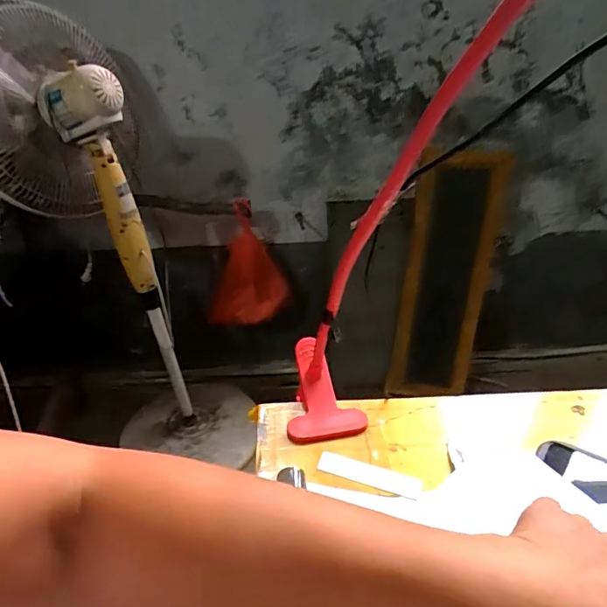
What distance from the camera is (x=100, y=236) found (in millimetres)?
1309

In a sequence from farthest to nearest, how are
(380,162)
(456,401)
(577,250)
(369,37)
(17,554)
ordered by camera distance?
(577,250), (380,162), (369,37), (456,401), (17,554)

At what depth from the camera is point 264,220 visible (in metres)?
1.348

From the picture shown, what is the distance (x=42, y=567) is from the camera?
207mm

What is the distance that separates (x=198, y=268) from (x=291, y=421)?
1.073 meters

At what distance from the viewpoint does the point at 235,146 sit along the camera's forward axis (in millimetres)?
1281

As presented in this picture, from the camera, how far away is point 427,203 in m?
1.326

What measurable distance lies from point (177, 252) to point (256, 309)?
0.289 metres

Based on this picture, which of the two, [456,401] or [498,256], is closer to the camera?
[456,401]

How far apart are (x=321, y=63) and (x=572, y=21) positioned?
1.941 ft

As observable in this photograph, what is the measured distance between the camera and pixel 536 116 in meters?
1.227

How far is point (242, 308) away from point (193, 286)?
195 mm

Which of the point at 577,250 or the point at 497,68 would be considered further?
the point at 577,250

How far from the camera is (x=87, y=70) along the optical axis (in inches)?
36.06

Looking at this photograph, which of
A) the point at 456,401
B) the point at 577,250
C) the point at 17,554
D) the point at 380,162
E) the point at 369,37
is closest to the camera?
the point at 17,554

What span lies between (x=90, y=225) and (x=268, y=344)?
632mm

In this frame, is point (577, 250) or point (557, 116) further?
point (577, 250)

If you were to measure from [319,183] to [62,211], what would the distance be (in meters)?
0.635

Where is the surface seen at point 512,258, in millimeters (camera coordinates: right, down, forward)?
(625, -135, 1461)

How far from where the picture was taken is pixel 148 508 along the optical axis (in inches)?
8.73

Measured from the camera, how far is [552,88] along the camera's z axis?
1.170 metres

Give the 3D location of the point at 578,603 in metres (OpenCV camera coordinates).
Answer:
(0.117, 0.128, 0.208)

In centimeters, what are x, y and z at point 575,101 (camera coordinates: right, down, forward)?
(67.8, -50.6, 121.8)
